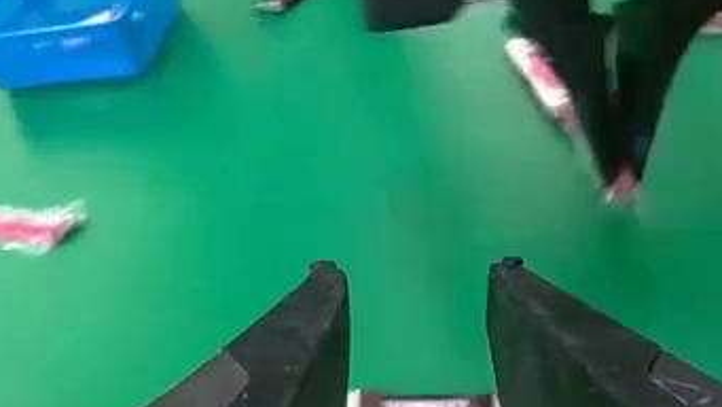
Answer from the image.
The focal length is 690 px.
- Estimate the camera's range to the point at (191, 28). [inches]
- Approx. 19.9 inches.
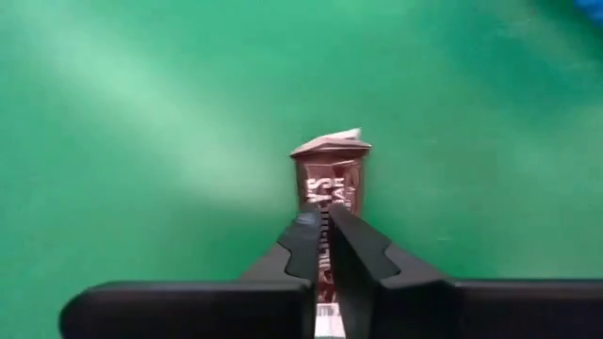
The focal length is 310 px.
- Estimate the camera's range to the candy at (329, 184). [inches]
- Approx. 4.6 inches.
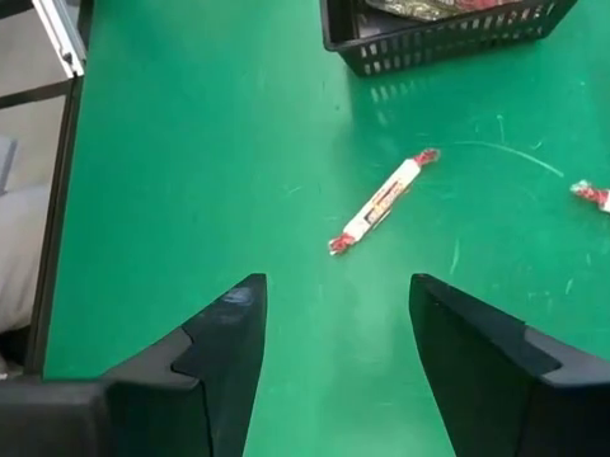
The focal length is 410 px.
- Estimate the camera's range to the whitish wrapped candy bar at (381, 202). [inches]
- Approx. 10.5 inches.
